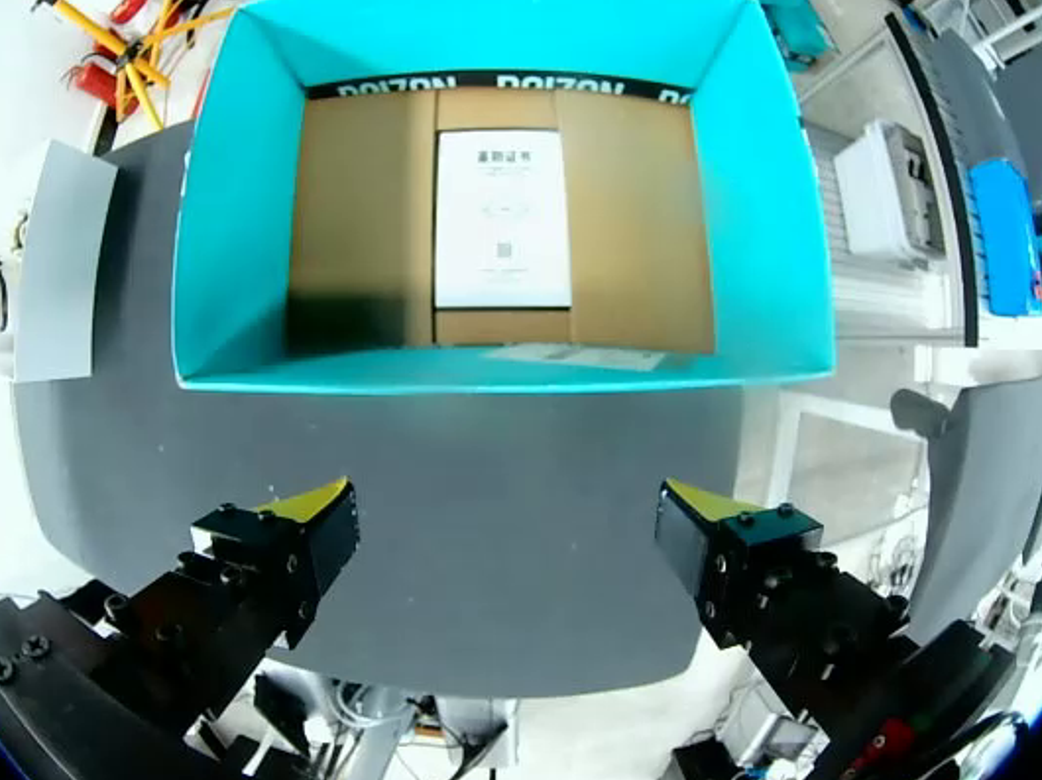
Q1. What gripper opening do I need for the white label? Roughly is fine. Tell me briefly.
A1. Around 11cm across.

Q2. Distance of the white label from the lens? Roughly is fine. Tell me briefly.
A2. 35cm.

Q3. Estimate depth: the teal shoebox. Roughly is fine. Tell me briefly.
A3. I'd estimate 25cm.

